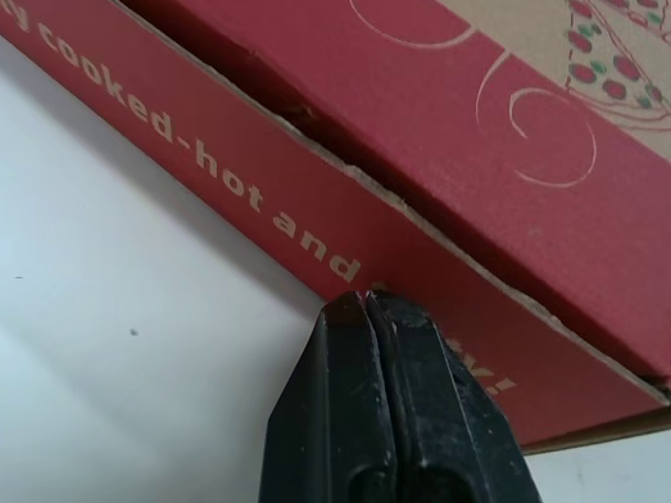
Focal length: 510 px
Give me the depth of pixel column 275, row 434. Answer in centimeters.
6.3cm
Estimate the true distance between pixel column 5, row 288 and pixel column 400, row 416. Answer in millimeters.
92mm
